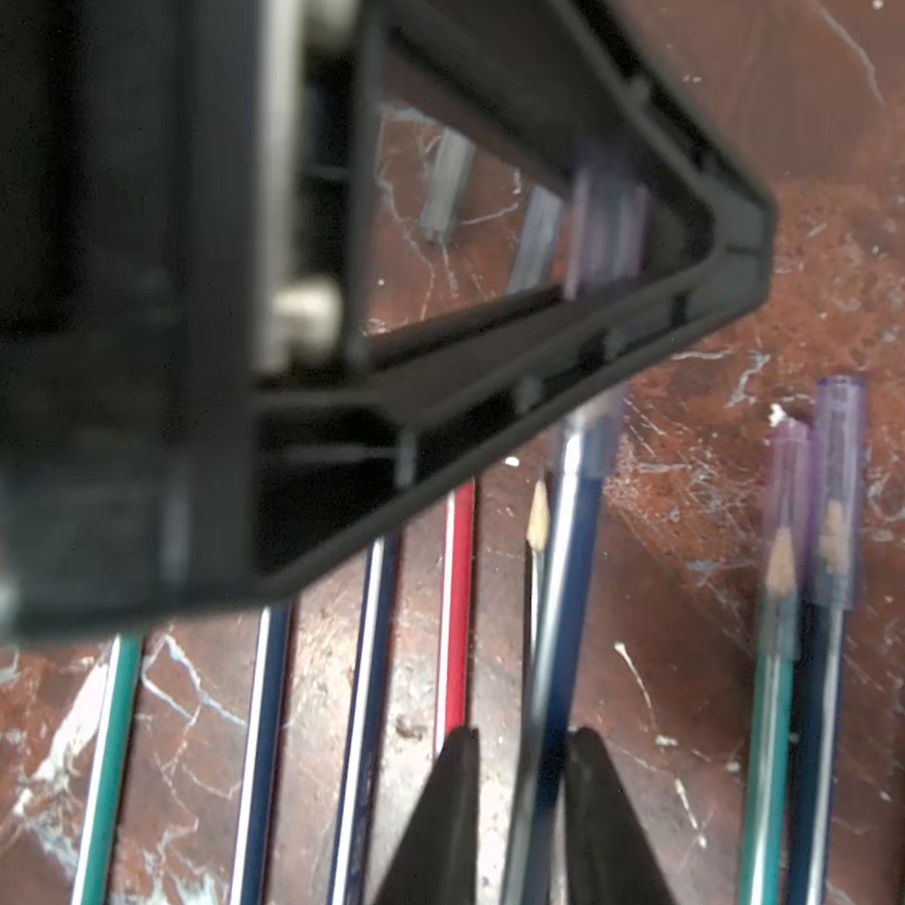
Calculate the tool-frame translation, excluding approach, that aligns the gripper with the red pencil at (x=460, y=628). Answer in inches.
Move the gripper 0.6 inches left and 0.9 inches down.
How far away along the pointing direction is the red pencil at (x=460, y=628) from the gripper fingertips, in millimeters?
Looks like 46 millimeters.
